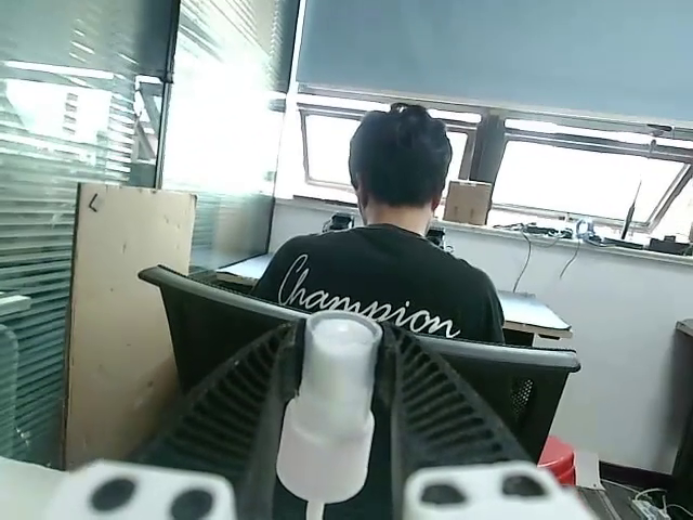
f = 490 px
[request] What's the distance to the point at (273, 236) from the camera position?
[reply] 2.25 m
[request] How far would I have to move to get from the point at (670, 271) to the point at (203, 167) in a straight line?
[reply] 1.82 m
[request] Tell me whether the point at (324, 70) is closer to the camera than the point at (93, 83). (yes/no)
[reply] no
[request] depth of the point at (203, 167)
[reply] 1.43 m
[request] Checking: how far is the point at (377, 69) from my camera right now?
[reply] 2.11 m
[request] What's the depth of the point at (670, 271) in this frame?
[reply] 1.96 m
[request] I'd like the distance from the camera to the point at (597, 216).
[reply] 2.07 m
